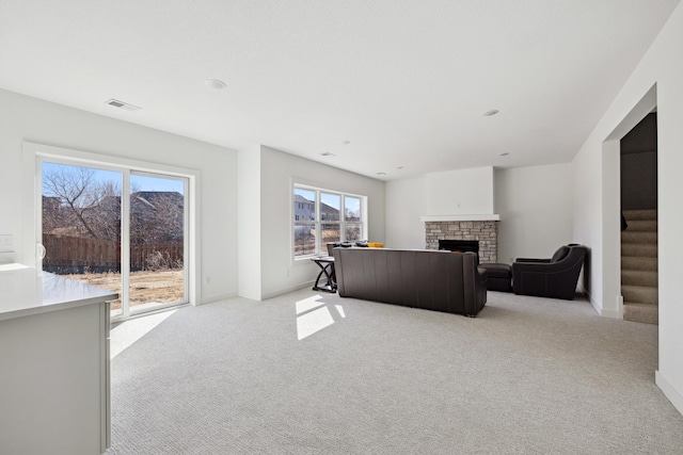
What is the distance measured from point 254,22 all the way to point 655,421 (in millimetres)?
3425

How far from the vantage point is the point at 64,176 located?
329 cm

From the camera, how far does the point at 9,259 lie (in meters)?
2.81

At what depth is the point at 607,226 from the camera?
12.1 ft

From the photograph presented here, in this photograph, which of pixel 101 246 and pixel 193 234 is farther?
pixel 193 234

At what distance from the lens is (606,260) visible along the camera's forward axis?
3713mm

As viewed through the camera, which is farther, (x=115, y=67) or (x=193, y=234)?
(x=193, y=234)

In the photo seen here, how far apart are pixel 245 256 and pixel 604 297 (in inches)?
198

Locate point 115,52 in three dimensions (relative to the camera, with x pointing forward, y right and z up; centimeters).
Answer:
(222, -168, 130)

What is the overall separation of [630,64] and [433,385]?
3.04 metres

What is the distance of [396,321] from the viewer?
360 cm

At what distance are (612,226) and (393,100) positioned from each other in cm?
313

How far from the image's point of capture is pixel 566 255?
15.4 ft

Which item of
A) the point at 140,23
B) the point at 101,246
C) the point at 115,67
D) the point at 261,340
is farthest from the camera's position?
the point at 101,246

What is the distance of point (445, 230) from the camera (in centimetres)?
725

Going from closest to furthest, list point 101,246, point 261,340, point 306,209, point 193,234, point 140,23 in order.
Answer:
point 140,23, point 261,340, point 101,246, point 193,234, point 306,209

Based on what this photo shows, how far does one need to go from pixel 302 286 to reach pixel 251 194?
193 cm

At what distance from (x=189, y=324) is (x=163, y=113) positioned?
247 cm

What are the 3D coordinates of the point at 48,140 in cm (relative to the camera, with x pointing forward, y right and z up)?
(308, -303, 90)

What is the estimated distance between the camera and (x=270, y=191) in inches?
192

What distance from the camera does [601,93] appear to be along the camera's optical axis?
2988 mm

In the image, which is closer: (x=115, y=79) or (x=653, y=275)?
(x=115, y=79)

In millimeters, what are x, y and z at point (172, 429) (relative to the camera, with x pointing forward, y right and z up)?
(1711, -970, -1163)
